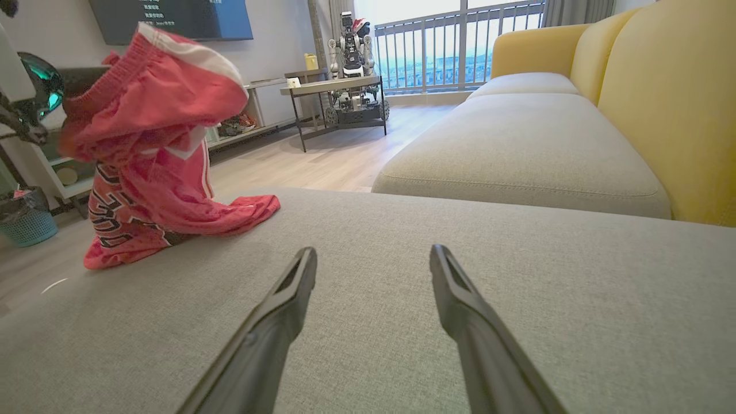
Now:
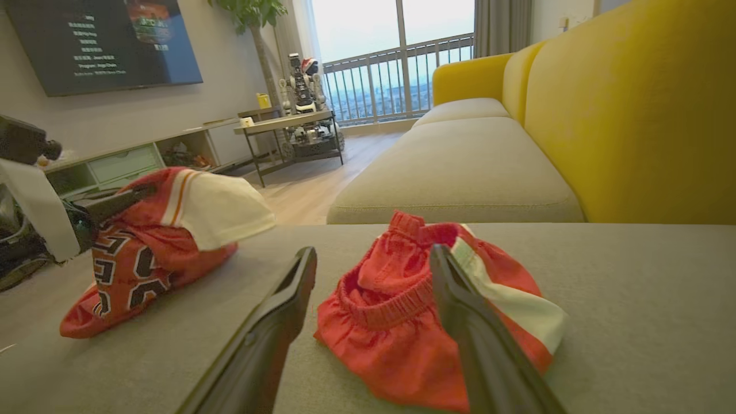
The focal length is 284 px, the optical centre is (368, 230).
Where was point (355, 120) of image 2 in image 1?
[402, 89]
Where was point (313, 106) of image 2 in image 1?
[361, 70]
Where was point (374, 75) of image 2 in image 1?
[428, 40]
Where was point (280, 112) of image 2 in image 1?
[327, 75]
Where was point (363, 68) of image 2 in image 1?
[417, 32]
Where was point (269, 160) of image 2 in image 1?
[312, 124]
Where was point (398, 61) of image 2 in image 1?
[456, 26]
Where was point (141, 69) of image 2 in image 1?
[194, 21]
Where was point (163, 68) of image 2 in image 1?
[214, 22]
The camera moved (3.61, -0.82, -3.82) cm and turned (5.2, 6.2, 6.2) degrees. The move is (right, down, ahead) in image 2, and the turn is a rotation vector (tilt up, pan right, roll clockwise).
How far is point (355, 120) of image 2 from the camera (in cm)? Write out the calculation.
In image 1: (402, 89)
Lens distortion: small
With the camera's turn undone = (402, 89) rotated by (-5.2, -6.2, -6.2) degrees = (357, 119)
Parallax in x = 357 - 355 = 2 px, too small to triangulate
Depth by eye ~ 422.9 cm
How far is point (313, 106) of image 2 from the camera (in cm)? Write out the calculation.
In image 1: (361, 70)
Lens distortion: small
With the camera's turn undone = (361, 70) rotated by (-5.2, -6.2, -6.2) degrees = (316, 104)
Parallax in x = 316 - 313 = 3 px, too small to triangulate
Depth by eye ~ 291.4 cm
